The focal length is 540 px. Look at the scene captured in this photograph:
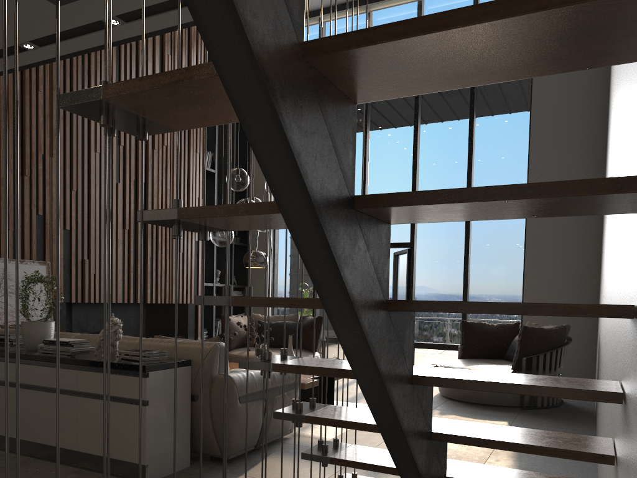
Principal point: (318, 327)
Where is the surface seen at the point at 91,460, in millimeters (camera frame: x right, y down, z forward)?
(-1428, 832, 3420)

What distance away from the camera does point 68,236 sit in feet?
20.6

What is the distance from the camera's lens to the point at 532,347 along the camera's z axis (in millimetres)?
5763

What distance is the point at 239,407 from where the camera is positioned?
11.5 ft

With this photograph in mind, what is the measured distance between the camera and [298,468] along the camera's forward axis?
2.15m

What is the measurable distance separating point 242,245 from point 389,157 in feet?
9.61

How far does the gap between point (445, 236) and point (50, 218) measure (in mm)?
5525

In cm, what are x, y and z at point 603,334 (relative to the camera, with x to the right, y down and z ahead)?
(203, 5, 387)

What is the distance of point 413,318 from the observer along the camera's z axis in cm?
160

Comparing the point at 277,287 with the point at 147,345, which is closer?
the point at 147,345

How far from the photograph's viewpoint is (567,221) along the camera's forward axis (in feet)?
24.5

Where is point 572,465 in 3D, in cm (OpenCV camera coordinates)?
(176, 95, 376)

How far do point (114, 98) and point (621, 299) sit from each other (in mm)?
1614

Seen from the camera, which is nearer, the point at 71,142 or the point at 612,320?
the point at 612,320

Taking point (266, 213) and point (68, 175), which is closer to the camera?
point (266, 213)

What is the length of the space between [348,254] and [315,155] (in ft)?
0.77

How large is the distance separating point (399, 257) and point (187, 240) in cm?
357

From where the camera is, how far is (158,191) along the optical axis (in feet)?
24.6

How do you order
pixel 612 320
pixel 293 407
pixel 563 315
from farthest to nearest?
pixel 612 320 → pixel 293 407 → pixel 563 315

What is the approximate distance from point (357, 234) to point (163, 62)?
753 cm

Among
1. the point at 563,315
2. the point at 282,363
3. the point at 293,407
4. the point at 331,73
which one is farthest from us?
the point at 293,407

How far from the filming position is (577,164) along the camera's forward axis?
7.39 meters

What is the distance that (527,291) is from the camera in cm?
773
